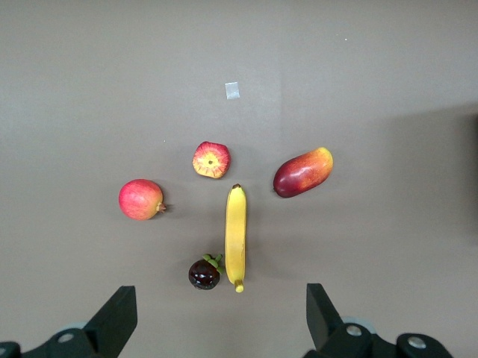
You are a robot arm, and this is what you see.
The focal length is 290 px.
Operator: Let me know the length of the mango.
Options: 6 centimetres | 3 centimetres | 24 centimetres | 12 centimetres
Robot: 12 centimetres
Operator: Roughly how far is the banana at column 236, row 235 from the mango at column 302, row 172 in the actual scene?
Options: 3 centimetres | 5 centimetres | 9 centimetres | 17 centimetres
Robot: 17 centimetres
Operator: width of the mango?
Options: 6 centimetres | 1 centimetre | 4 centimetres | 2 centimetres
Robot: 6 centimetres
